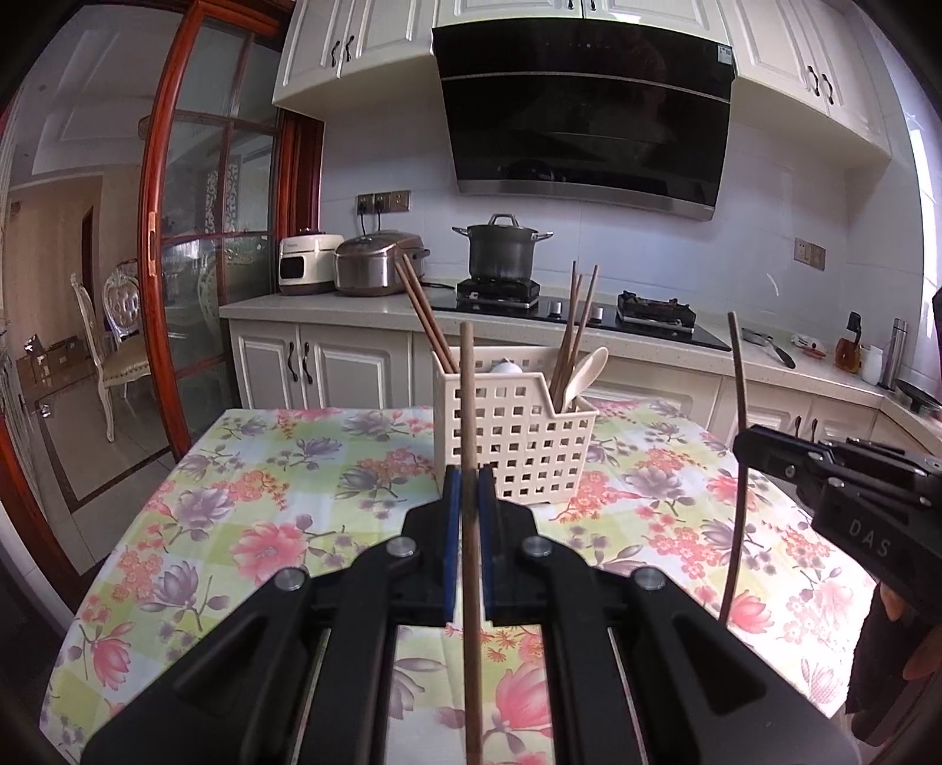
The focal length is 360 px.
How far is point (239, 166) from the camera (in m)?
1.08
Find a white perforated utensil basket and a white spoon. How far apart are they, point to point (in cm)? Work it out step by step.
White perforated utensil basket: at (534, 447), depth ≈ 32.6 cm
White spoon: at (590, 368), depth ≈ 34.7 cm
Offset in the image plane ≈ 9.6 cm
Depth offset = 34.7 - 32.6 = 2.1 cm
Straight-line distance = √(offset in the image plane² + depth offset²) = √(9.6² + 2.1²) = 9.8 cm
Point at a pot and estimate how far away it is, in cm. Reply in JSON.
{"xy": [501, 250], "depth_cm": 94.6}
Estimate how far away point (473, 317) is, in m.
0.82
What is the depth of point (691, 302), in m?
1.13
